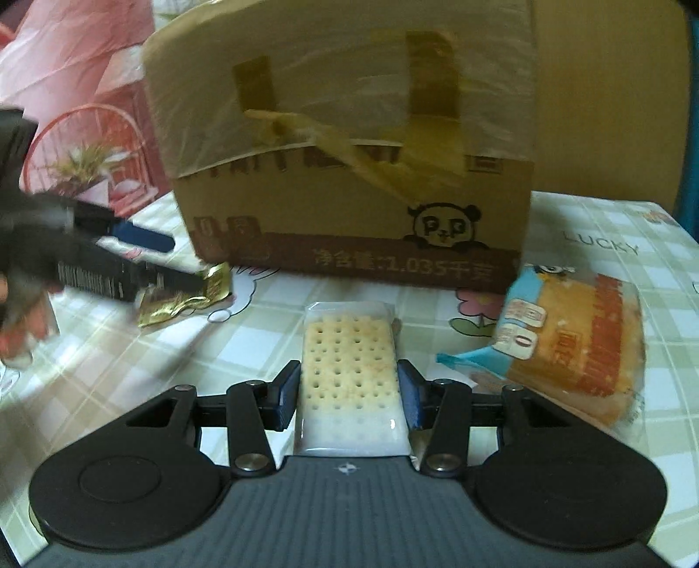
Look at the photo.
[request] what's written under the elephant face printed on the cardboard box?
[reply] it's a panda face, not an elephant
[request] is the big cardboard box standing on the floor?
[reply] no, it's on the table
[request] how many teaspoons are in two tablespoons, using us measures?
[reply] there are six teaspoons in two tablespoons.
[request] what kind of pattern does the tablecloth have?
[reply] pale green checks with flowers
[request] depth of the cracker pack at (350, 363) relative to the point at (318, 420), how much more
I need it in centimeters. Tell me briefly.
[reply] The cracker pack at (350, 363) sits deeper in the scene than the point at (318, 420), by 2.1cm.
